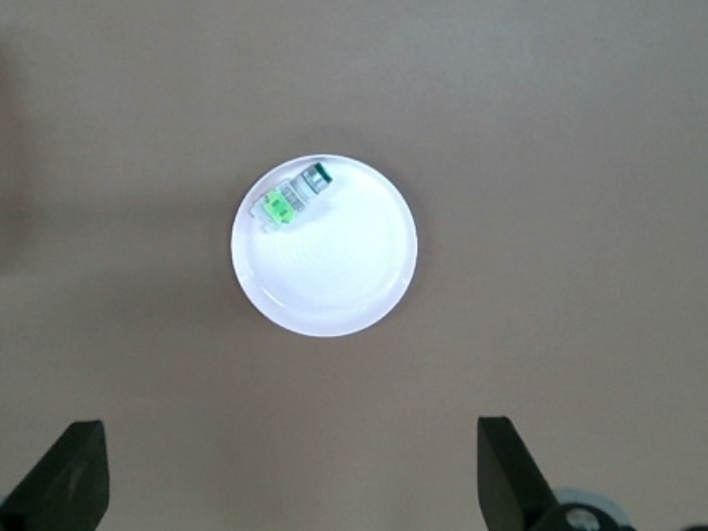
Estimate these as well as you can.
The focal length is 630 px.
Q: gripper axis vs the small green-and-silver switch at (293, 195): inside 0.05m?
A: yes
Q: Advance the TCP 0.3m along its approach direction: would it remain short of the small green-and-silver switch at (293, 195)?
A: yes
